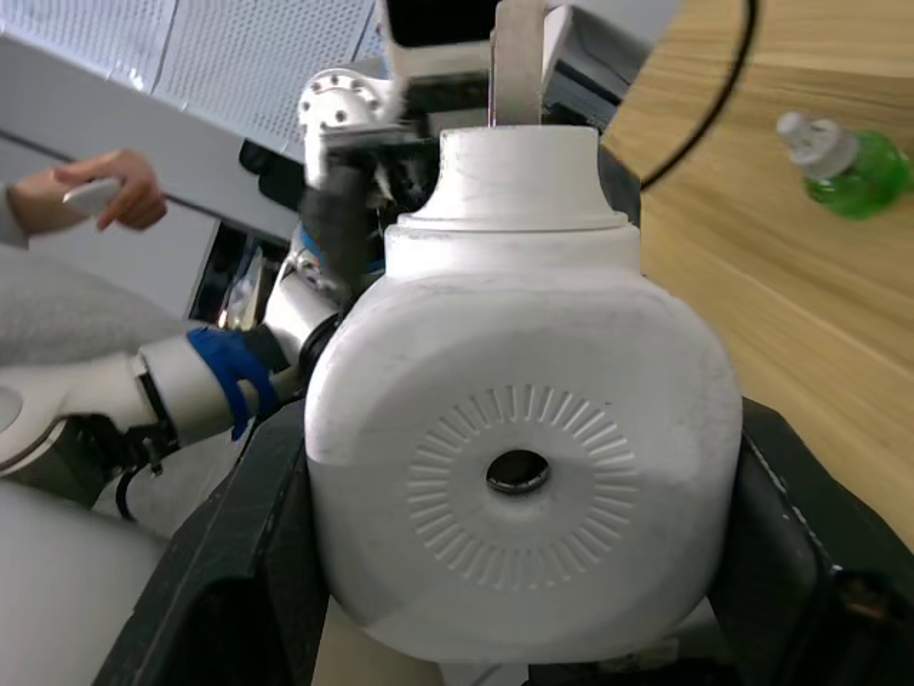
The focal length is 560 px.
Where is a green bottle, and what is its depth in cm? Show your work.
Location: (859, 172)
Endpoints: (830, 208), (850, 132)
Span in the image = sqrt((850 - 830)**2 + (208 - 132)**2) = 79 px
Real span ~ 4.4 cm
Depth = focal length * real span / span in the image = 560 * 4.4 / 79 = 31.2 cm
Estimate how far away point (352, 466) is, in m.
0.070
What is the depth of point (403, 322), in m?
0.067
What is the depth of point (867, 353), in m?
0.297
